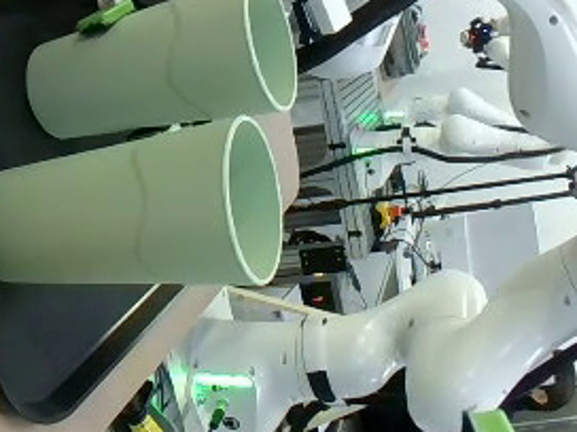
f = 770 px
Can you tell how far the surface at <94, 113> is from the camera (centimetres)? I'd say 46.0 centimetres.
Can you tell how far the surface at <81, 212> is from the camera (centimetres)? I'd say 36.9 centimetres.
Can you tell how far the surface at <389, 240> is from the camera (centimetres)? I'd say 263.9 centimetres.
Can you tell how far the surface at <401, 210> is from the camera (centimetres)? I'd say 260.1 centimetres.
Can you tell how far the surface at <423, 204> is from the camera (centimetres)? I'd say 259.3 centimetres.
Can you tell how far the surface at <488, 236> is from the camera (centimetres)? I'd say 266.1 centimetres.
